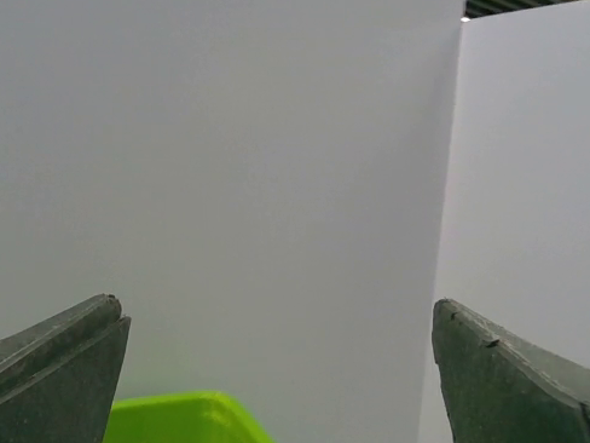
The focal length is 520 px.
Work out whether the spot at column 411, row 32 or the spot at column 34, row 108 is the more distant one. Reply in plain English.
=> Probably the spot at column 411, row 32.
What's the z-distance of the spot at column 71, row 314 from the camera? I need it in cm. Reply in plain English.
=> The spot at column 71, row 314 sits about 12.3 cm away.
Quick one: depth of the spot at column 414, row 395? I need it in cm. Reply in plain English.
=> 92.0 cm or so.
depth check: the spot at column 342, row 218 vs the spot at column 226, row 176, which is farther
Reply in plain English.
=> The spot at column 342, row 218 lies farther out.
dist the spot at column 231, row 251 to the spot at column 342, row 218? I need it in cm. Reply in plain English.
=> The distance is about 18.9 cm.
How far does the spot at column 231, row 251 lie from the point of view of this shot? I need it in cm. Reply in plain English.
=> 69.4 cm or so.
